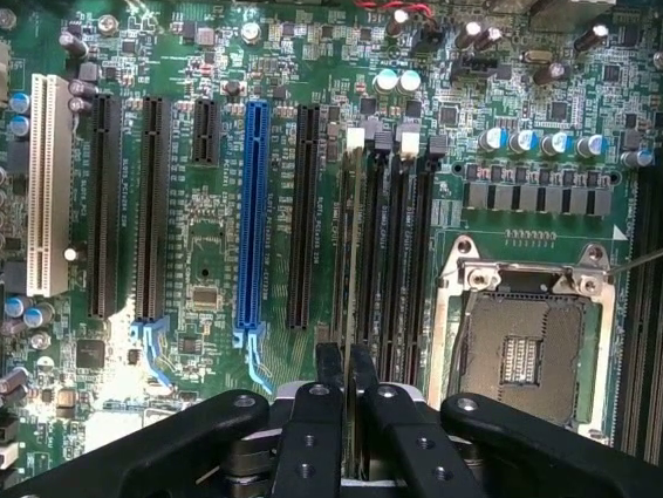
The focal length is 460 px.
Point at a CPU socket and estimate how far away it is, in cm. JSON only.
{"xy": [521, 354], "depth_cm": 19.3}
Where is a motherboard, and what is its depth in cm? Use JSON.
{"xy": [205, 260], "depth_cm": 19.0}
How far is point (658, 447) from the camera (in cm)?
19.5
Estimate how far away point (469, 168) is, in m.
0.188
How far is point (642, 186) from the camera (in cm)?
18.9
